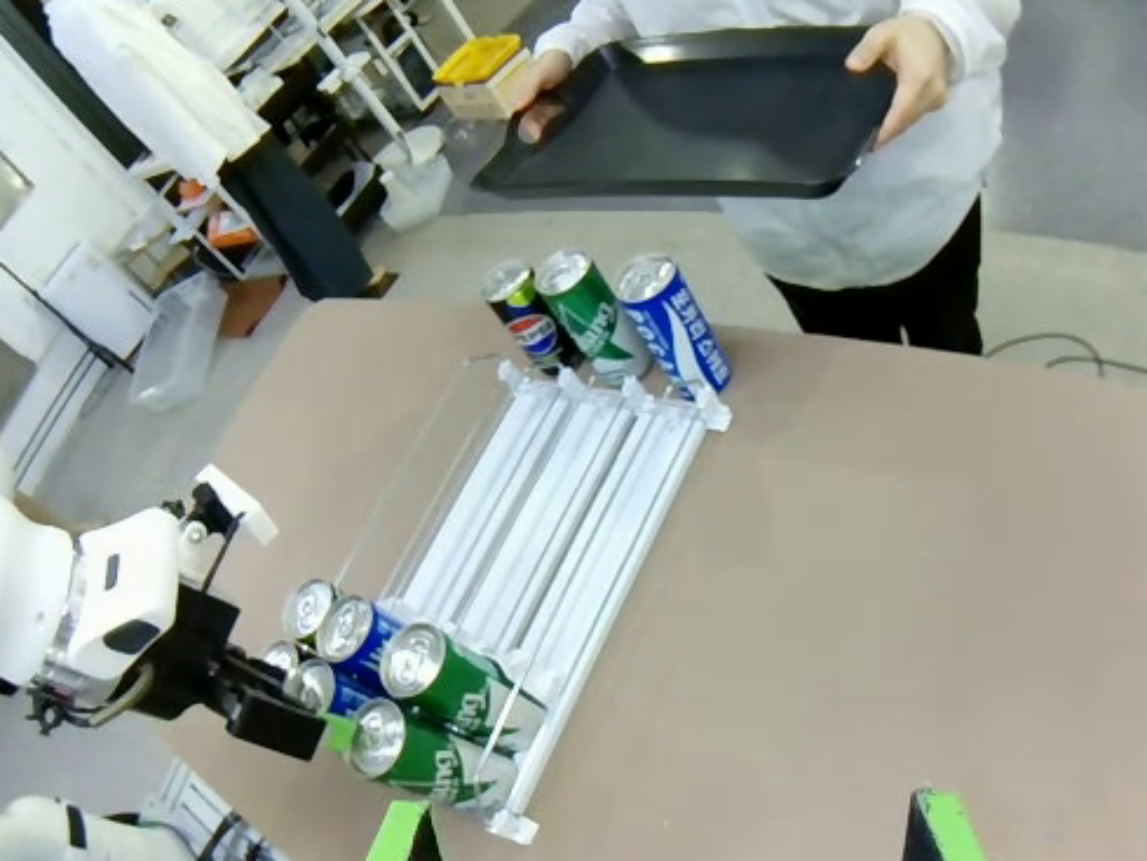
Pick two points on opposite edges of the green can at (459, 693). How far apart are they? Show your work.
True size ≈ 5.3 cm
Edges: (443, 724), (482, 654)
Size in the image = sqrt((482 - 443)^2 + (724 - 654)^2) = 80 px
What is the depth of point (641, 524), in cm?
67.7
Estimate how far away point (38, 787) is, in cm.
227.1
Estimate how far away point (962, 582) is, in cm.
56.2
